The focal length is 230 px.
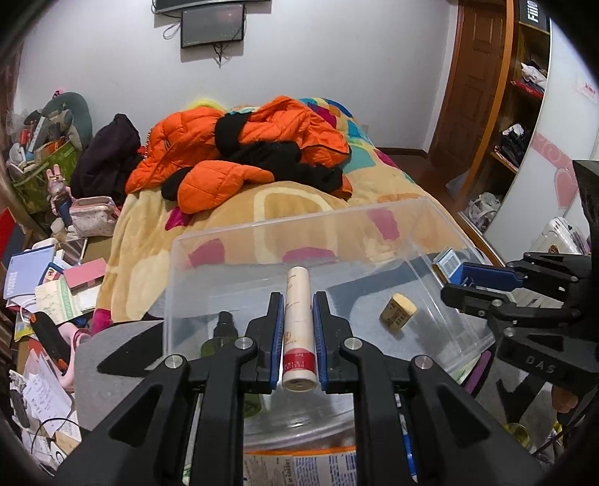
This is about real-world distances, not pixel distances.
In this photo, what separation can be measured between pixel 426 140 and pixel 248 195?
2.46 meters

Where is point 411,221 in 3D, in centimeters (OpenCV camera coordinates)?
(12.6, -2.2, 23.7)

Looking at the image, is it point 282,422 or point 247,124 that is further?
point 247,124

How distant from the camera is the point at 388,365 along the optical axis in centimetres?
6.9

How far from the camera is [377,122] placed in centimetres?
183.5

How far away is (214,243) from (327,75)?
5.802ft

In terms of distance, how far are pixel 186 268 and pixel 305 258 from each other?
114mm

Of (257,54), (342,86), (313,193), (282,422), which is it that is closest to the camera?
(282,422)

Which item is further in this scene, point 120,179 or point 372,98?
point 372,98

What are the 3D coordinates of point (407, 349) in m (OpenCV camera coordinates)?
(0.100, 0.101, 0.181)

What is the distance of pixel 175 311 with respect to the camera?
0.13 metres

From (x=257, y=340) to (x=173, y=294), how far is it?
0.288ft

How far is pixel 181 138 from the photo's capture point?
0.51m

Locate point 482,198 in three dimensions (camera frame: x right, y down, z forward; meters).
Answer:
(1.250, -0.296, 1.196)

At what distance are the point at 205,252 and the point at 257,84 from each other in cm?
160.2

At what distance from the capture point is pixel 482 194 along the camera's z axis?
120.7 cm

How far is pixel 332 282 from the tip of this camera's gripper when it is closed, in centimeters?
11.0

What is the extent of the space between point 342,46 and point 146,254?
5.932 feet

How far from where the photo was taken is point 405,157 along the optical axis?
2119 mm

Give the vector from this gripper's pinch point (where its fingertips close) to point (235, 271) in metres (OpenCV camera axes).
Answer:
(-0.062, -0.005, 0.083)

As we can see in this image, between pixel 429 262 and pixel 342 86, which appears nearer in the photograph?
pixel 429 262

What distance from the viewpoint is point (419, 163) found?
2.07 m

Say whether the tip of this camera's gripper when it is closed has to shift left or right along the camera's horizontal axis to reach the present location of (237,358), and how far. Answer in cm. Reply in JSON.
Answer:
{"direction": "left", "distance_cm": 2.2}

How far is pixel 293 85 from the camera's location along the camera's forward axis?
4.607ft

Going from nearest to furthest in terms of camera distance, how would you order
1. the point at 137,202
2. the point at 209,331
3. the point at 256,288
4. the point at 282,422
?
the point at 282,422 < the point at 209,331 < the point at 256,288 < the point at 137,202

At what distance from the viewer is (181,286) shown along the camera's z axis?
15.4cm

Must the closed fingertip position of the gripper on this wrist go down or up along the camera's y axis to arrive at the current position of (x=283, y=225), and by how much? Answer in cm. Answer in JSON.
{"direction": "up", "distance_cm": 4.8}
